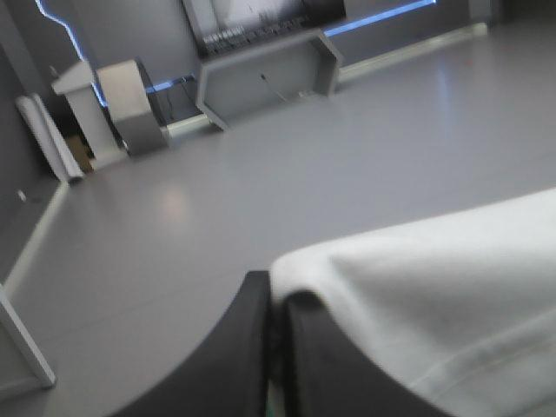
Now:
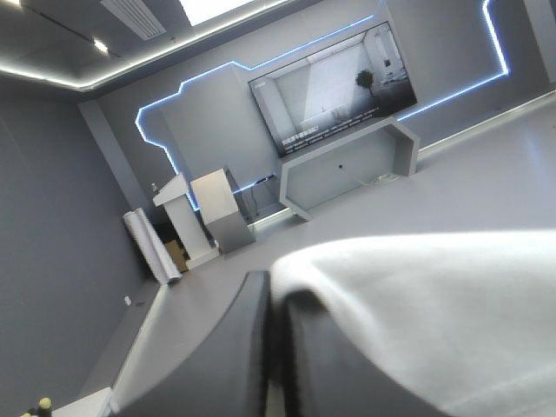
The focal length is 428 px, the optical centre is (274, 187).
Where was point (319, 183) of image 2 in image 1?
[239, 92]
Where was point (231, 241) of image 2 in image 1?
[141, 143]
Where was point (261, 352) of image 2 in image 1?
on the gripper
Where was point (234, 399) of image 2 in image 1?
on the gripper
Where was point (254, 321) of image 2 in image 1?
on the gripper
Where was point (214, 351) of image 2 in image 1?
on the gripper
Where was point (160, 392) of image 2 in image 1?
on the gripper
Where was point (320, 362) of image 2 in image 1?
on the gripper
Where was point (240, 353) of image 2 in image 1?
on the gripper
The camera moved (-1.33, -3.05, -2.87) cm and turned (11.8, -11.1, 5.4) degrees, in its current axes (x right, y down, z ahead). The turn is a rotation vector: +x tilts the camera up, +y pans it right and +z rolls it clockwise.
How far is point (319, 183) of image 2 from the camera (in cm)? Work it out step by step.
In image 1: (239, 92)
Lens distortion: small
Without the rotation = (239, 92) rotated by (-11.8, 11.1, -5.4) degrees = (318, 181)
Disparity in y = 181 - 183 = -2 px, too small to triangulate
Depth: about 601.4 cm
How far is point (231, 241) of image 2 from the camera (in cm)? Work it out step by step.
In image 1: (141, 143)
Lens distortion: small
Without the rotation = (141, 143) rotated by (-11.8, 11.1, -5.4) degrees = (228, 240)
Disparity in x = 228 - 231 = -3 px, too small to triangulate
Depth: about 606.7 cm
